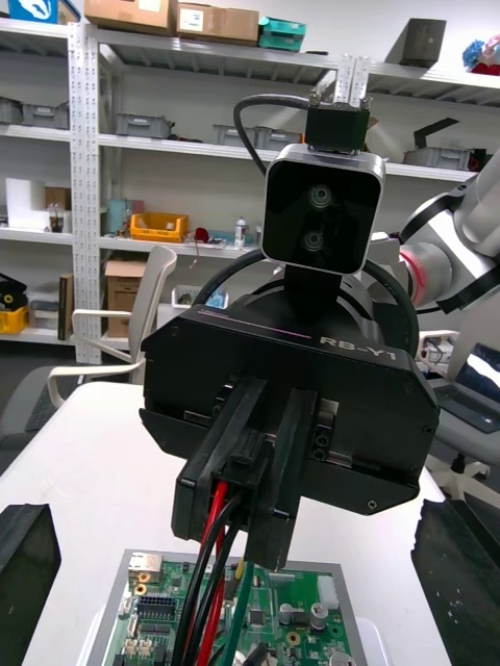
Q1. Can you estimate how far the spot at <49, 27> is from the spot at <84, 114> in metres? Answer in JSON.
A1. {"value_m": 0.45}

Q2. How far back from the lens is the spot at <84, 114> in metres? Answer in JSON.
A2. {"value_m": 2.23}

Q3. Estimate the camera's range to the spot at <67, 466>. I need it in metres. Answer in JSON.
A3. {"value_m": 0.67}

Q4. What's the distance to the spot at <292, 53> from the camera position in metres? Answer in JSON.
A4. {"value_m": 2.22}

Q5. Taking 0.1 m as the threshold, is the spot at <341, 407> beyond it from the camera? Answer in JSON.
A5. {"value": true}

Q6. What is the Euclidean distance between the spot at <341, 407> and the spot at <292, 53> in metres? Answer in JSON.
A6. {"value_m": 2.60}

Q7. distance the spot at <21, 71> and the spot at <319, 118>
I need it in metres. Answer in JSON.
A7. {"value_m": 3.18}

